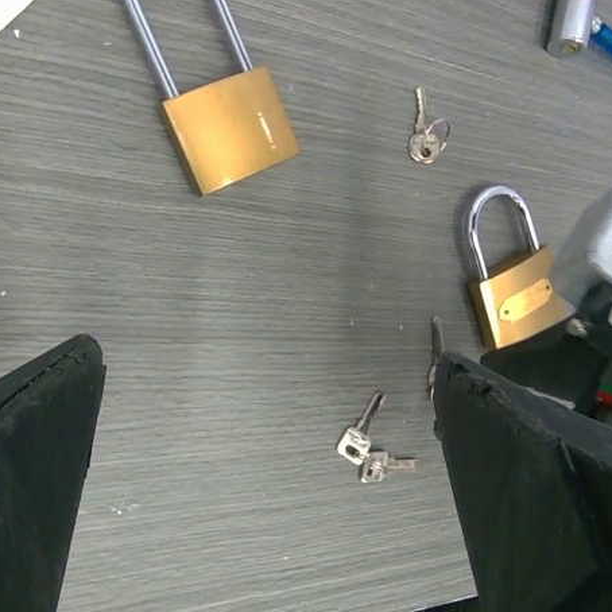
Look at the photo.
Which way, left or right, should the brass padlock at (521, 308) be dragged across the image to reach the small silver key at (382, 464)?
left
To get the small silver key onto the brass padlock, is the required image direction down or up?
up
